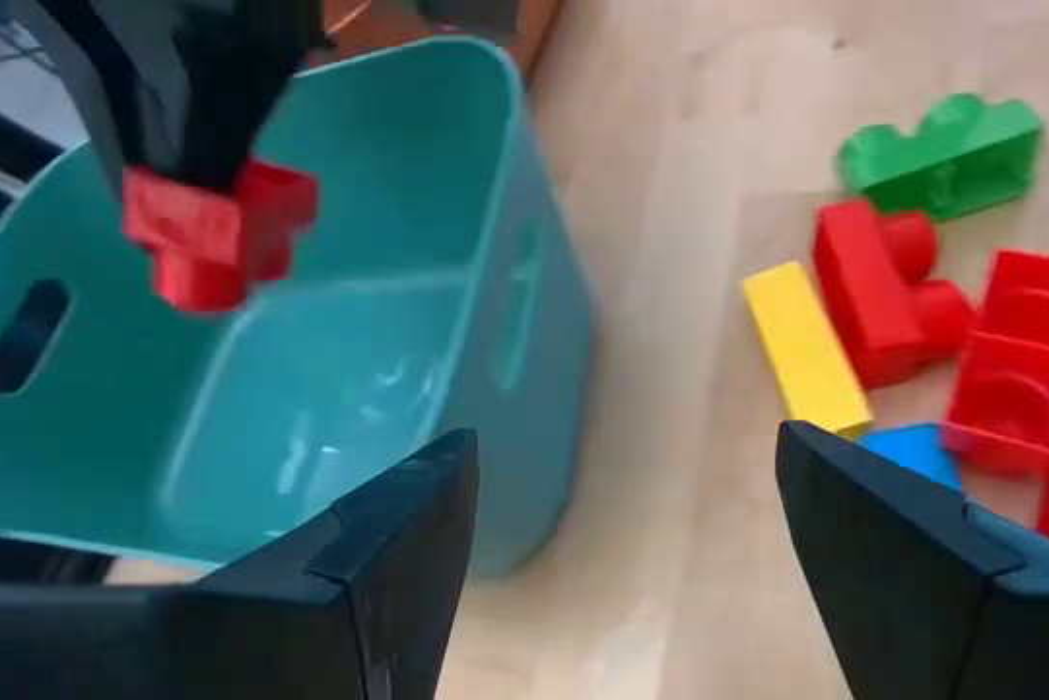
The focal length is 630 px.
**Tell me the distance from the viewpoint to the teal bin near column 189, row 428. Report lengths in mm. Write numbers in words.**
Three hundred fifty-four millimetres

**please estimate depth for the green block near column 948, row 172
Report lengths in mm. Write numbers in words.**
Two hundred twenty-nine millimetres

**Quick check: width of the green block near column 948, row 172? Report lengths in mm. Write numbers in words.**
Forty-two millimetres

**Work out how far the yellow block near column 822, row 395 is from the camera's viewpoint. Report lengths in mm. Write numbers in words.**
Two hundred nineteen millimetres

